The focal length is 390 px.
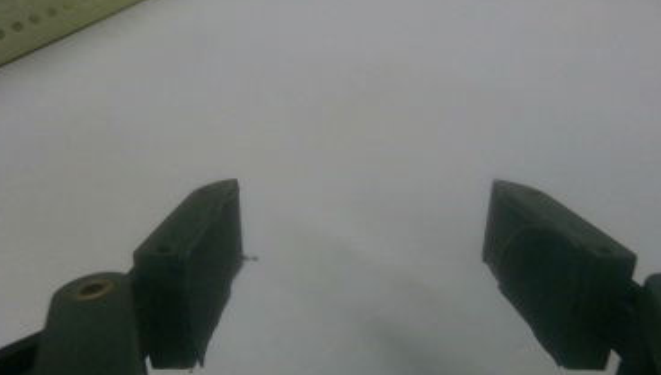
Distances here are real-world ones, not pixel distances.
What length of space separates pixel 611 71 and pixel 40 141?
35.5 centimetres

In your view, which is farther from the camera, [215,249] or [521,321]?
[521,321]

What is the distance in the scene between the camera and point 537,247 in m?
0.079

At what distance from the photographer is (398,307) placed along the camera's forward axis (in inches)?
5.82

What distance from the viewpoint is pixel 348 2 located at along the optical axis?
1.115ft

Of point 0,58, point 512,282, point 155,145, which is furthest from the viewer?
point 0,58

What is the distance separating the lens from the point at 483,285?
150 mm

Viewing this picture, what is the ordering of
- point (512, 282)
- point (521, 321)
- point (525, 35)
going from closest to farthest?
point (512, 282)
point (521, 321)
point (525, 35)

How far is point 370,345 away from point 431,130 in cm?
12.1

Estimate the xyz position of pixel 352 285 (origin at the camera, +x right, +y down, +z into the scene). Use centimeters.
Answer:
(0.9, 3.9, 15.6)

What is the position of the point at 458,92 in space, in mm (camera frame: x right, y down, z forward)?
(77, -57, 234)

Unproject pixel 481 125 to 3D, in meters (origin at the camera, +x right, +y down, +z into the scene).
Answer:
(0.082, -0.034, 0.212)

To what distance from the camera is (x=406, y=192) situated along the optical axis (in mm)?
185

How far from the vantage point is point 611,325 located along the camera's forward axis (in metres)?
0.069

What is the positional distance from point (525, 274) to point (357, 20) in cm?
27.8

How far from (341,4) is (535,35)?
160 millimetres

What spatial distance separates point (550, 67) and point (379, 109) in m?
0.113

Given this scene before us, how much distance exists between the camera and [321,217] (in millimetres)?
181

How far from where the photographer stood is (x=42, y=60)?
0.324m

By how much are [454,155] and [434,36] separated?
0.417 ft

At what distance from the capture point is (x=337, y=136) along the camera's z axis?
0.218 meters

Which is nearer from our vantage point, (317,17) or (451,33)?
(451,33)

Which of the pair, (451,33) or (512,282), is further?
(451,33)
